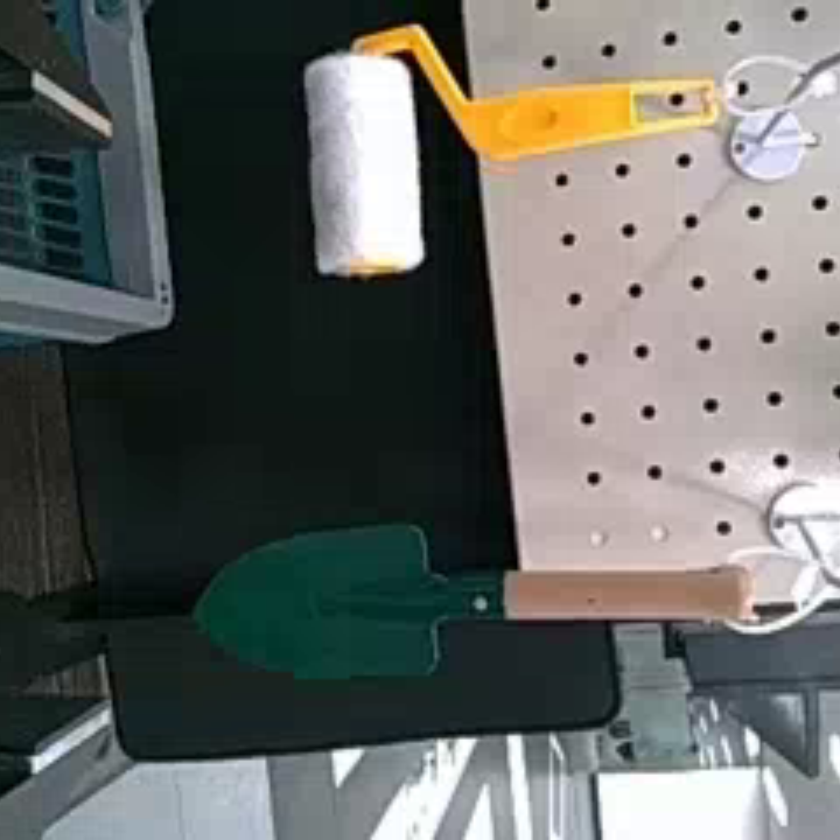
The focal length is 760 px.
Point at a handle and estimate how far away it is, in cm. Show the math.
Position in the image: (551, 596)
Opposite edges: (505, 602), (750, 593)
Apparent size = sqrt((750 - 505)^2 + (602 - 593)^2) = 245 px
Physical size ≈ 8.7 cm
Depth = focal length * physical size / apparent size = 760 * 8.7 / 245 = 27.0 cm
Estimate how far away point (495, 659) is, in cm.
40.9
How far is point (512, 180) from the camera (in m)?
0.367
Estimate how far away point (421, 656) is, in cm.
29.1
